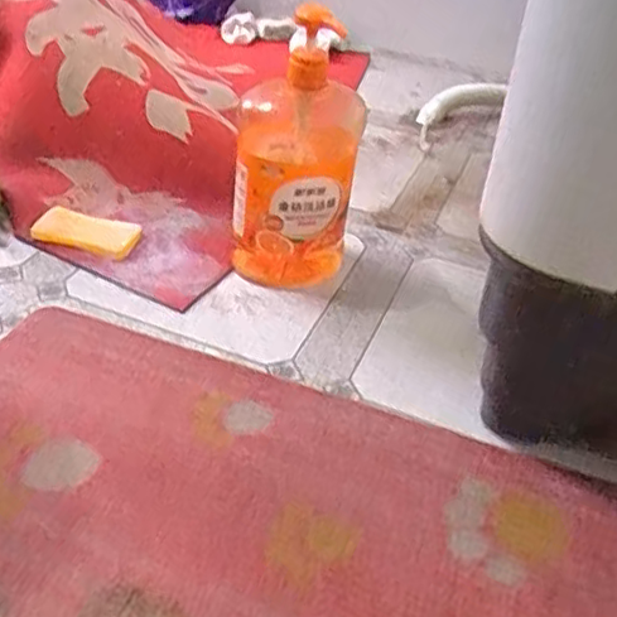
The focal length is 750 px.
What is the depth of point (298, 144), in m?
0.674
